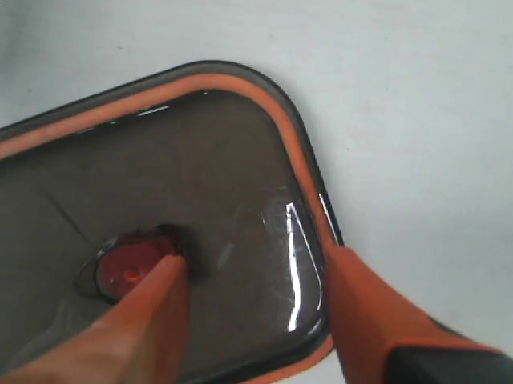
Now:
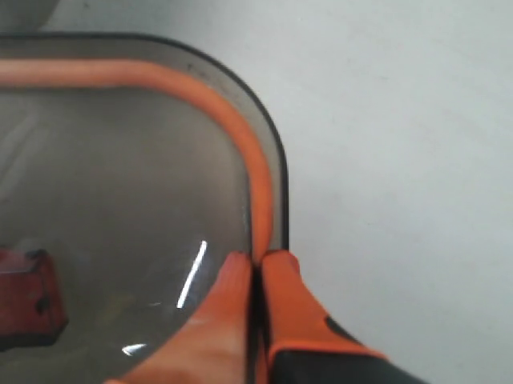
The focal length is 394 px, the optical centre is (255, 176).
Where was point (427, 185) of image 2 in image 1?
[420, 82]
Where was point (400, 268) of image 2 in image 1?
[405, 190]
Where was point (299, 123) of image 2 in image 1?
[235, 54]
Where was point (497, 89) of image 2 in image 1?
out of view
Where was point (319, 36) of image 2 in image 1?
out of view
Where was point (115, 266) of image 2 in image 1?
[81, 271]
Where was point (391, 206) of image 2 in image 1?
[378, 122]
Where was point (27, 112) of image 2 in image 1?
out of view
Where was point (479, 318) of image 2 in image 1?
out of view
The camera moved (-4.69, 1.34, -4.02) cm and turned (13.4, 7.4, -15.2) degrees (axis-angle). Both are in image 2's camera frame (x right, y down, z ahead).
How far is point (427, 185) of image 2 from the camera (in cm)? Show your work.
Match in image 1: (420, 82)
Lens distortion: small
Corrected for the turn = (420, 82) rotated by (-13.4, -7.4, 15.2) degrees = (367, 214)
Shift in x = 367 - 427 = -60 px
Pixels from centre = 367 - 255 = 112 px
Depth = (focal length · move right - pixels from centre · move ahead) / shift = (394 · (-4.69) - 112 · (-4.02)) / (-60) = (-1847.86 - (-450.24)) / (-60) = -1397.62 / (-60) = 23.3 cm
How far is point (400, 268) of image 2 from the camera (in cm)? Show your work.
Match in image 1: (405, 190)
Lens distortion: small
Corrected for the turn = (405, 190) rotated by (-13.4, -7.4, 15.2) degrees = (334, 315)
Shift in x = 334 - 400 = -66 px
Pixels from centre = 334 - 255 = 79 px
Depth = (focal length · move right - pixels from centre · move ahead) / shift = (394 · (-4.69) - 79 · (-4.02)) / (-66) = (-1847.86 - (-317.58)) / (-66) = -1530.28 / (-66) = 23.2 cm
